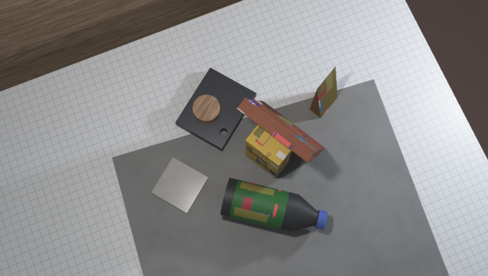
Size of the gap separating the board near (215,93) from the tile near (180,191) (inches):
2
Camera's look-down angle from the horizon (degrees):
76
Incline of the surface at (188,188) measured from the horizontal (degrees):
0
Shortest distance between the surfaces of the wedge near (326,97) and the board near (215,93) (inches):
4
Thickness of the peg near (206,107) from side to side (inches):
2
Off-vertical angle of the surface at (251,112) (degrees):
71
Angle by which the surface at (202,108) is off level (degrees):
0
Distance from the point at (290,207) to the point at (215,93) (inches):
9
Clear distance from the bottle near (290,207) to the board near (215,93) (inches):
2
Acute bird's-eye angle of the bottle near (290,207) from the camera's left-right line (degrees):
14
